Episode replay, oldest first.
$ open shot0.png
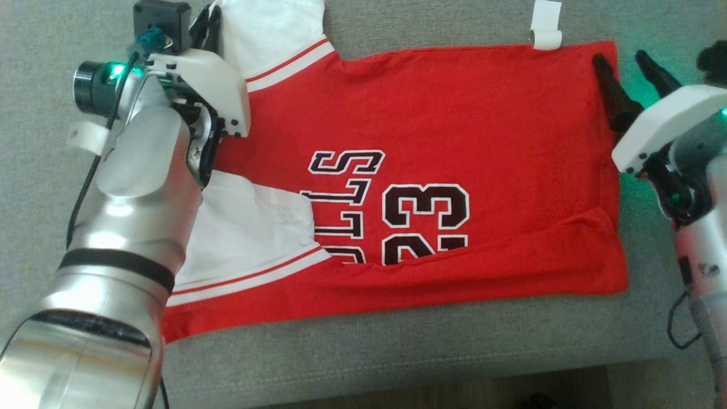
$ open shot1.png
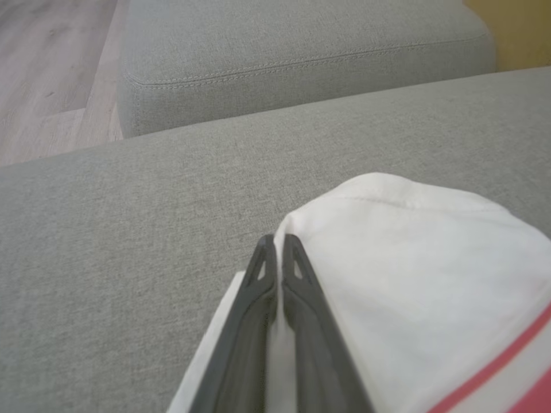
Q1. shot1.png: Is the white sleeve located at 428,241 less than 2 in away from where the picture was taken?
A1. no

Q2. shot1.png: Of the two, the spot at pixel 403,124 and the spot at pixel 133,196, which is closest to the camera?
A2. spot at pixel 133,196

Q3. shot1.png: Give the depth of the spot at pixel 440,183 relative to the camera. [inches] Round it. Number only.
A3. 6

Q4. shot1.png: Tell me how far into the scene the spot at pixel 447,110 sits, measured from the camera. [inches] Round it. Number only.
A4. 8

